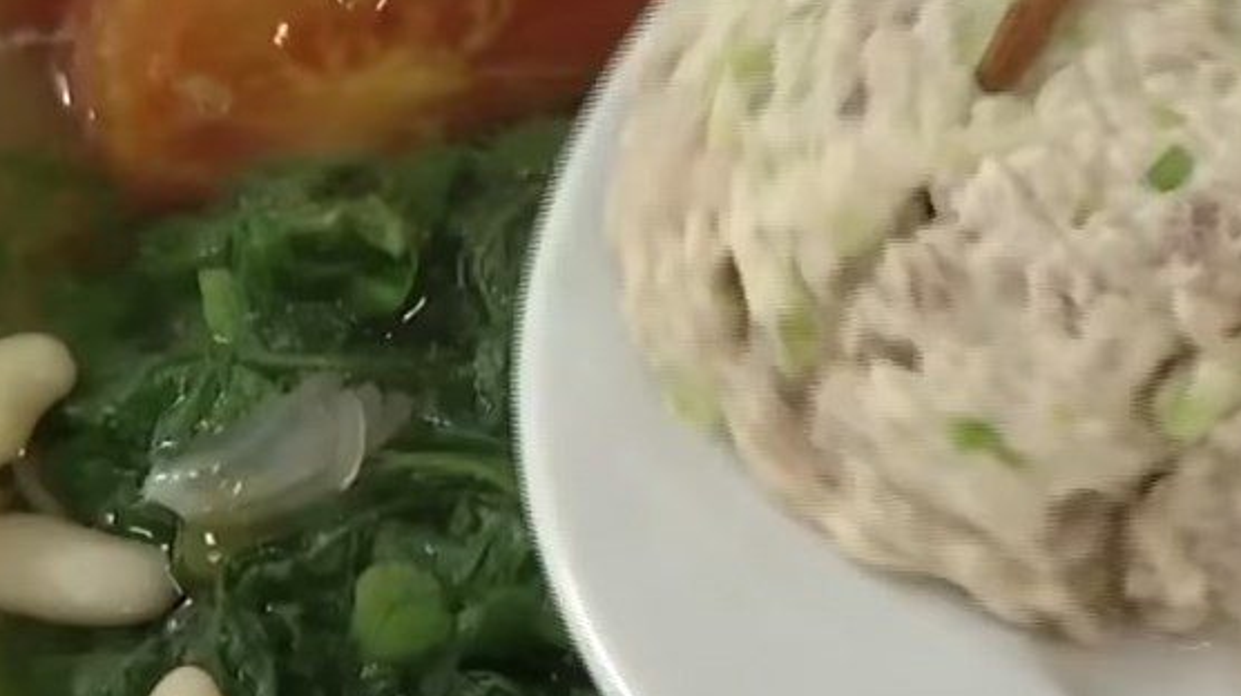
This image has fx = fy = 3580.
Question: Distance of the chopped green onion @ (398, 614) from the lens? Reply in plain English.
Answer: The chopped green onion @ (398, 614) is at a depth of 0.300 meters.

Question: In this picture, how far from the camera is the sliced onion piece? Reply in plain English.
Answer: From the viewpoint of this photo, the sliced onion piece is 0.316 meters away.

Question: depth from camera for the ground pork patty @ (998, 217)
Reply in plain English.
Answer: From the viewpoint of this photo, the ground pork patty @ (998, 217) is 0.235 meters away.

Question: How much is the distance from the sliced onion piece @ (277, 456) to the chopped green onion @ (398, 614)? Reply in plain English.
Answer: The distance from the sliced onion piece @ (277, 456) to the chopped green onion @ (398, 614) is 0.024 meters.

